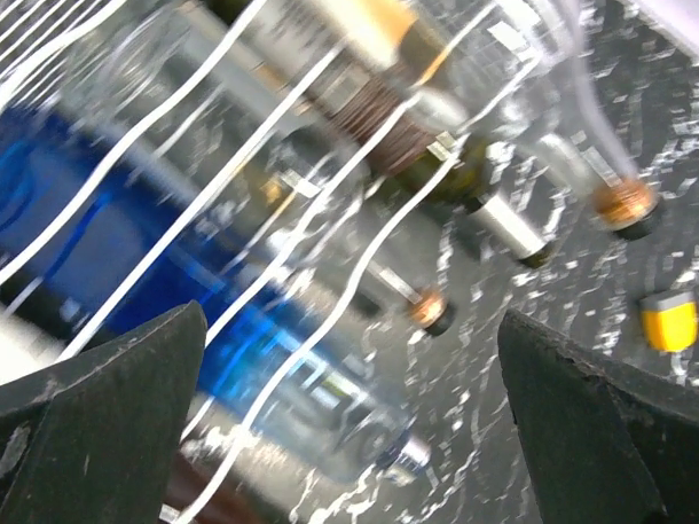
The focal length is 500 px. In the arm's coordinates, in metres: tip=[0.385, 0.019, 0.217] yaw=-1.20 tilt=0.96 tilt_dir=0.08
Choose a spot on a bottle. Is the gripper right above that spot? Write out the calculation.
Bottle: pixel (332, 415)
Going straight down, the gripper lands at: (254, 290)
Error right in the image ≈ 0.044 m
Error up in the image ≈ -0.073 m
Image right, in the arm's axes = (cos(yaw), sin(yaw)) = (cos(-1.20), sin(-1.20)) = (0.362, -0.932)
Image up, in the arm's axes = (-sin(yaw), cos(yaw)) = (0.932, 0.362)
Move = error right · image right + error up · image up = 0.044 · (0.362, -0.932) + (-0.073) · (0.932, 0.362) = (-0.052, -0.067) m
Goal = tip + move = (0.385, 0.019) + (-0.052, -0.067) = (0.333, -0.048) m
Distance to move = √((-0.052)² + (-0.067)²) = 0.085 m
Lined up (within 0.02 m)? 0.085 ≥ 0.02, so no
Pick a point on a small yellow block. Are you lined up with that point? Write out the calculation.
Small yellow block: pixel (669, 314)
Going straight down, the gripper lands at: (254, 290)
Error right in the image ≈ 0.383 m
Error up in the image ≈ -0.030 m
Image right, in the arm's axes = (cos(yaw), sin(yaw)) = (cos(-1.20), sin(-1.20)) = (0.362, -0.932)
Image up, in the arm's axes = (-sin(yaw), cos(yaw)) = (0.932, 0.362)
Move = error right · image right + error up · image up = 0.383 · (0.362, -0.932) + (-0.030) · (0.932, 0.362) = (0.111, -0.368) m
Goal = tip + move = (0.385, 0.019) + (0.111, -0.368) = (0.496, -0.349) m
Distance to move = √(0.111² + (-0.368)²) = 0.384 m
Lined up (within 0.02 m)? 0.384 ≥ 0.02, so no
